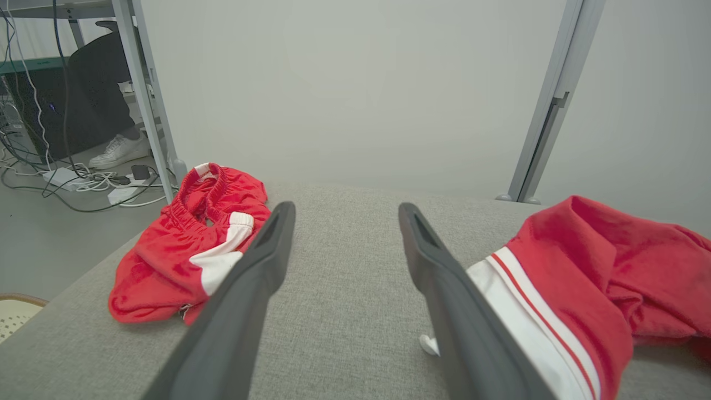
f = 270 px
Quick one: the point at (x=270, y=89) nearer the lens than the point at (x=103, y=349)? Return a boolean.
false
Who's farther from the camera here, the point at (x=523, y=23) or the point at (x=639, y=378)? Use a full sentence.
Of the point at (x=523, y=23) and the point at (x=639, y=378), the one with the larger depth is the point at (x=523, y=23).
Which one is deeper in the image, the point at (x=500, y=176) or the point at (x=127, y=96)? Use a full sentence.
As for the point at (x=127, y=96) and the point at (x=500, y=176), the farther away is the point at (x=127, y=96).
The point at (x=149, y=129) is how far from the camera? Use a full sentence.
The range from the camera to the point at (x=149, y=129) is 91.6 cm.
